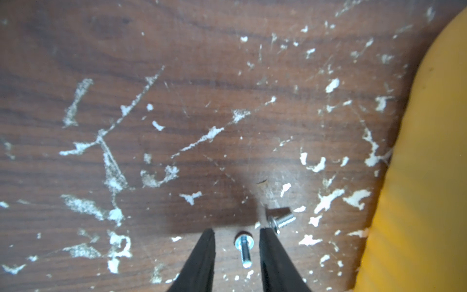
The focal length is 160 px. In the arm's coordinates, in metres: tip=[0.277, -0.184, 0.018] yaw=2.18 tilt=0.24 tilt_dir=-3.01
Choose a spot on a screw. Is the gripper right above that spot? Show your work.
Screw: at (244, 239)
Going straight down, the gripper lands at: (233, 225)
Offset right in the image ~ 0.006 m
Offset up in the image ~ -0.008 m
Image right, in the arm's axes = (cos(yaw), sin(yaw)) = (cos(2.18), sin(2.18)) = (-0.572, 0.820)
Image up, in the arm's axes = (-sin(yaw), cos(yaw)) = (-0.820, -0.572)
Move = offset right * image right + offset up * image up = 0.006 * (-0.572, 0.820) + (-0.008) * (-0.820, -0.572) = (0.003, 0.009) m
New position = tip + move = (0.277, -0.184) + (0.003, 0.009) = (0.280, -0.175) m
Length of the move = sqrt(0.003**2 + 0.009**2) = 0.009 m
Lined up (within 0.02 m)? 0.009 < 0.02, so yes
